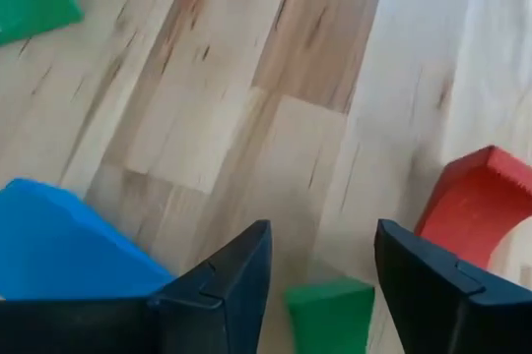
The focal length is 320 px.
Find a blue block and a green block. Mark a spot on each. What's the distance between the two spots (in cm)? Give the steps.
Blue block: at (54, 255), depth ≈ 10.1 cm
Green block: at (330, 306), depth ≈ 11.1 cm
Difference in the image plane ≈ 9.1 cm
Depth difference = 11.1 - 10.1 = 1.0 cm
Total distance = √(difference in the image plane² + depth difference²) = √(9.1² + 1.0²) = 9.2 cm
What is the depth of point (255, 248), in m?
0.082
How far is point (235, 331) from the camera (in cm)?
6.7
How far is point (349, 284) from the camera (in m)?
0.121
